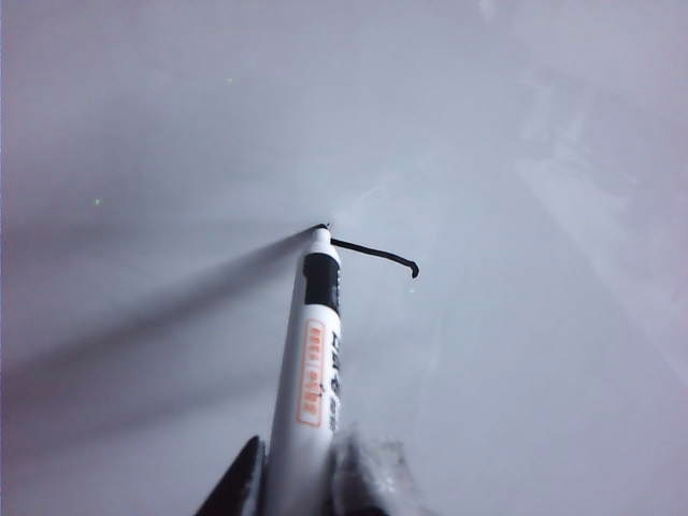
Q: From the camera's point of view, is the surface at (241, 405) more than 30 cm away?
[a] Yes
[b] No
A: b
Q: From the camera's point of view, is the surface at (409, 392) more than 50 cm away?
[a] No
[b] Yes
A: a
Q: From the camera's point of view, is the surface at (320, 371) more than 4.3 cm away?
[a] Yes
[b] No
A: a
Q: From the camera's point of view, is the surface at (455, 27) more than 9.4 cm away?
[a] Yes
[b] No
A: a
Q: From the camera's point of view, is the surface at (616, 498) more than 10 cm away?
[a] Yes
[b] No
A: a
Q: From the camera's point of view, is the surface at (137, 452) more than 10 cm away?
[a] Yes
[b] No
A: a
